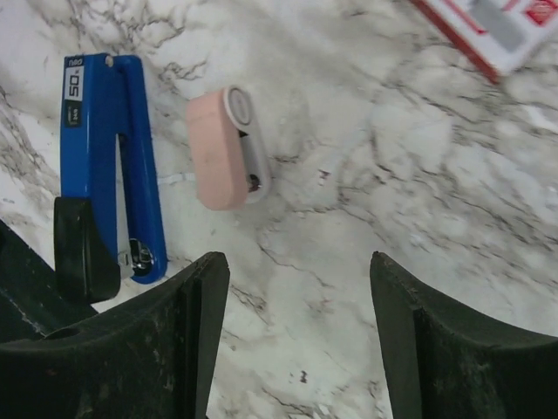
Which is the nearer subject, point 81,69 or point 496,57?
point 496,57

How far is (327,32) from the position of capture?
0.195m

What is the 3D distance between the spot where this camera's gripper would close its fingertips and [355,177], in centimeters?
7.7

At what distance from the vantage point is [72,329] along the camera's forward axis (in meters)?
0.081

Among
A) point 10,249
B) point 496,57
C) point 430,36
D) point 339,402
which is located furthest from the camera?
point 10,249

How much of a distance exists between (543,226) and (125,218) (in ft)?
0.784

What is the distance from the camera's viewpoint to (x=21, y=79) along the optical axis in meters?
0.289

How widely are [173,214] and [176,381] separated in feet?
0.582

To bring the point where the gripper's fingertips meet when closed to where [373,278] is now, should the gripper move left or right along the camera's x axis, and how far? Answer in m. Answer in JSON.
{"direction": "right", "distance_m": 0.027}

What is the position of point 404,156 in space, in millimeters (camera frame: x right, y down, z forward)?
(66, -28, 194)

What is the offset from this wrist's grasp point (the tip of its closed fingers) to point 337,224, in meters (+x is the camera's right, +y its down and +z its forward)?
(0.027, -0.011, 0.068)

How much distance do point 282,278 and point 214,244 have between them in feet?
0.169

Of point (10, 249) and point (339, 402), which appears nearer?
point (339, 402)

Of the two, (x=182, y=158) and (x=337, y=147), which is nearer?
(x=337, y=147)

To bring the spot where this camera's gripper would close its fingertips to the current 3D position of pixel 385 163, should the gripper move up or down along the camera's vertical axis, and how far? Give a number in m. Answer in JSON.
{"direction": "up", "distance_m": 0.044}

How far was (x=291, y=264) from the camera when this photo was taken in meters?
0.235

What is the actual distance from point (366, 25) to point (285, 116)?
6.3cm

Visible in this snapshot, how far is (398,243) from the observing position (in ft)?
0.673

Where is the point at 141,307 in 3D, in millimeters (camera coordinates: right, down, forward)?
(-33, 23, 93)

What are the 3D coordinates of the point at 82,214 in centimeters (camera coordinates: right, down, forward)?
(-10.9, 0.3, 21.9)

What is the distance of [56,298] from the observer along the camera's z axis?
333 mm

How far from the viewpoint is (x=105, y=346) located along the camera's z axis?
0.065 metres

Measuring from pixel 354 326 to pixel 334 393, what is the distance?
0.175 feet

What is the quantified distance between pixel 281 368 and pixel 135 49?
228 mm

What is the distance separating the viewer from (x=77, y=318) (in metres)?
0.327

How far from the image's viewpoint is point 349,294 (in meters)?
0.224

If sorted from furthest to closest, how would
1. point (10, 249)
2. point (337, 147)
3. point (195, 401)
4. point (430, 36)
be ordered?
point (10, 249), point (337, 147), point (430, 36), point (195, 401)
